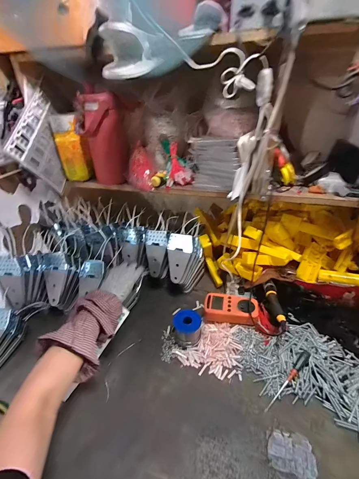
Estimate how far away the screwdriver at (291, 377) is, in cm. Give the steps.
Edges: (305, 350), (267, 410)
Real span across the view ≈ 14.3 cm
Apparent span = √((305 - 267)² + (410 - 350)²) = 71 px
Focal length ≈ 240 px
Depth = focal length × real span / apparent span = 240 × 14.3 / 71 = 48.3 cm
